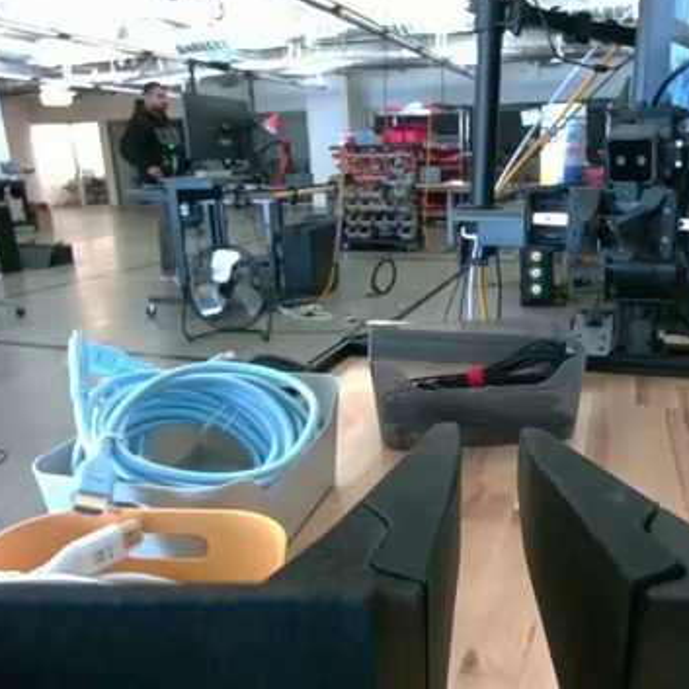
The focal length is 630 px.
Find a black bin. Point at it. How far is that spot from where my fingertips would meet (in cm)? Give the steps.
Where the fingertips would meet: pixel (489, 454), depth ≈ 11.0 cm
Black bin: pixel (473, 416), depth ≈ 51.9 cm
Ahead = object depth - fingertip depth = 51.9 - 11.0 = 40.9 cm
Right of the fingertips ≈ 2.5 cm
Down from the fingertips ≈ 4.0 cm
Total distance = sqrt(ahead^2 + right^2 + down^2) = sqrt(40.9^2 + 2.5^2 + 4.0^2) = 41.2 cm
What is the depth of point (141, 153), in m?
4.283
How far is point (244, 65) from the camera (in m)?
4.290
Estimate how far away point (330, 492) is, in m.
0.439
